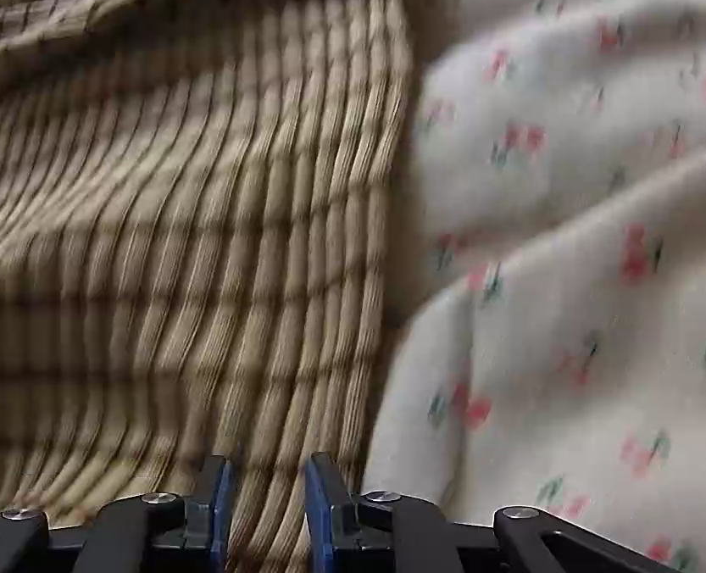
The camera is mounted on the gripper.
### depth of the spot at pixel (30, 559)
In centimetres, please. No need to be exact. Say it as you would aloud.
Seven centimetres

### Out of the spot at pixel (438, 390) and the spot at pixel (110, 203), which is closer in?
The spot at pixel (438, 390)

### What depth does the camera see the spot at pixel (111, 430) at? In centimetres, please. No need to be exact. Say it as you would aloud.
Twenty centimetres

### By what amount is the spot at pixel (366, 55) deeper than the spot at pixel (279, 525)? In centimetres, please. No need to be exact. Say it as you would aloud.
Eight centimetres

